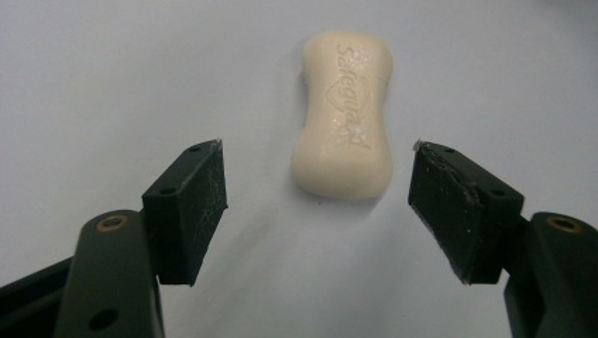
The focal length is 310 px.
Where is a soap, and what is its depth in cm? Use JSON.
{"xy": [346, 119], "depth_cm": 14.9}
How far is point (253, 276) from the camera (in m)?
0.153
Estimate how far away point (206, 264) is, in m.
0.153
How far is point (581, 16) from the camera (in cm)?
22.3
